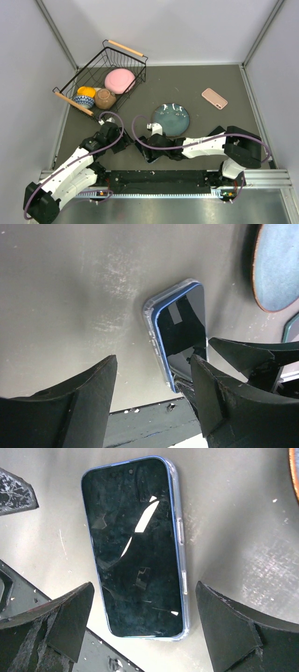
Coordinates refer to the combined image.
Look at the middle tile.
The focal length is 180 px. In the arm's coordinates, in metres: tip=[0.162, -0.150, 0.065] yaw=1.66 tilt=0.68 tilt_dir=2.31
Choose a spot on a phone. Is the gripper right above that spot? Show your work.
Phone: at (184, 324)
Where the gripper would land: (125, 334)
Error right in the image ≈ 0.065 m
Error up in the image ≈ 0.001 m
Image right, in the arm's axes = (cos(yaw), sin(yaw)) = (cos(1.66), sin(1.66)) = (-0.089, 0.996)
Image up, in the arm's axes = (-sin(yaw), cos(yaw)) = (-0.996, -0.089)
Move = error right × image right + error up × image up = 0.065 × (-0.089, 0.996) + 0.001 × (-0.996, -0.089) = (-0.007, 0.065) m
New position = tip + move = (0.162, -0.150) + (-0.007, 0.065) = (0.155, -0.085) m
Distance to move = √((-0.007)² + 0.065²) = 0.065 m
Lined up (within 0.02 m)? 0.065 ≥ 0.02, so no
